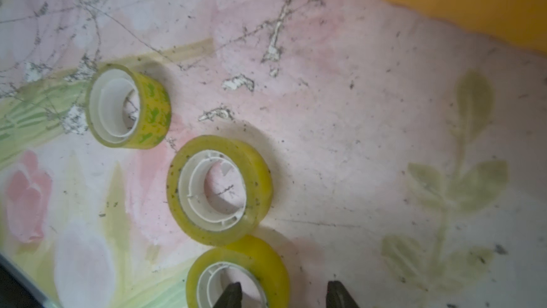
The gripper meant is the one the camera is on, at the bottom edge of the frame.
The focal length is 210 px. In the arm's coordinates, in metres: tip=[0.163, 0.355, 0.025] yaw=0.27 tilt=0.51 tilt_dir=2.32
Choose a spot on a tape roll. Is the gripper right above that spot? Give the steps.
Tape roll: at (120, 87)
Spot straight below the gripper: (282, 295)
Error right in the picture ~ -0.093 m
Error up in the picture ~ 0.093 m
Picture right, in the arm's axes = (cos(yaw), sin(yaw)) = (cos(0.27), sin(0.27)) = (0.964, 0.267)
Picture up, in the arm's axes = (-sin(yaw), cos(yaw)) = (-0.267, 0.964)
Move = error right * picture right + error up * picture up = -0.093 * (0.964, 0.267) + 0.093 * (-0.267, 0.964) = (-0.114, 0.065) m
New position = tip + move = (0.163, 0.355) + (-0.114, 0.065) = (0.049, 0.420) m
Distance to move = sqrt((-0.114)**2 + 0.065**2) = 0.131 m
Lined up (within 0.02 m)? 0.131 >= 0.02, so no
